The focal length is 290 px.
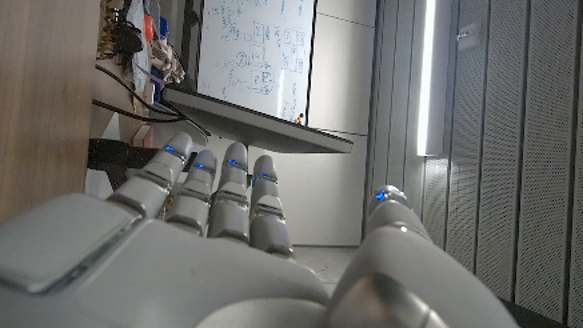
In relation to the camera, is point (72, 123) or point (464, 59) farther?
point (464, 59)

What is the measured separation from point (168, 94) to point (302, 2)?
1.87 meters

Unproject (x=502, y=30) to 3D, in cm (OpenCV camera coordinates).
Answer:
(104.5, -61.5, 147.9)

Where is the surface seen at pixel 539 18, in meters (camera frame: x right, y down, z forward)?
(1.096, -0.597, 1.318)

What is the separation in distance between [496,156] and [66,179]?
1.68 m

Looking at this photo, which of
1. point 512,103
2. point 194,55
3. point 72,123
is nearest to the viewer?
point 72,123

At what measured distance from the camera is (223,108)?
0.53 m

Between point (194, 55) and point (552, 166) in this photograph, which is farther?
point (194, 55)

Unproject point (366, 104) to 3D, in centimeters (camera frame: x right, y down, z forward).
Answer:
(62.5, -46.0, 248.7)

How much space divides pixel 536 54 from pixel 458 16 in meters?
0.55

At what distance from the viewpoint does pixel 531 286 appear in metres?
1.26

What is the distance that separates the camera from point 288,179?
230.7 cm

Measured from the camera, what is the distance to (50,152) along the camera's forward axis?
0.31m

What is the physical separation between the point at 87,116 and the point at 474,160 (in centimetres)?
169.4

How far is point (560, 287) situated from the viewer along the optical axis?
115.8cm

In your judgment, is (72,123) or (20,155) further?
(72,123)

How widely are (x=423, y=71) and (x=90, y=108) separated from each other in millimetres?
1775

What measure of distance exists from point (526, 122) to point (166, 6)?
2053 millimetres

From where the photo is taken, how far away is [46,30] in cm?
28.6

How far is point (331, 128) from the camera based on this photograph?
7.843ft

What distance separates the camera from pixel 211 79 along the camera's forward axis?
190.4cm

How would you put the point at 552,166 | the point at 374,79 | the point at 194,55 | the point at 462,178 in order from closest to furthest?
the point at 552,166
the point at 462,178
the point at 194,55
the point at 374,79

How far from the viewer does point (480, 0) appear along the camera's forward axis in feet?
5.26
